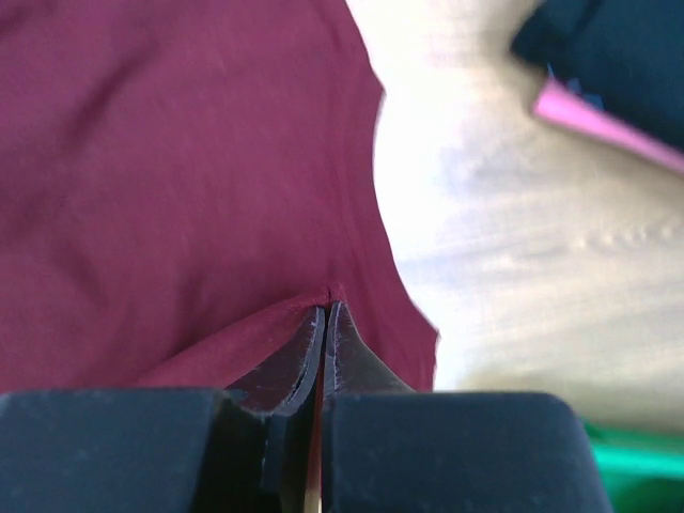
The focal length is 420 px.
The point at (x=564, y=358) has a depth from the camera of 31 centimeters.
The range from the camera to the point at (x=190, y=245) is 24 centimeters.
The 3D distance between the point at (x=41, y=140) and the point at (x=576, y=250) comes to 34 centimeters.
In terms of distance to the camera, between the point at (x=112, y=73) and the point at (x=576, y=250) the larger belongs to the point at (x=576, y=250).
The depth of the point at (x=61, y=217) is 22 centimeters.
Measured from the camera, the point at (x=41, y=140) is 22 centimeters away.
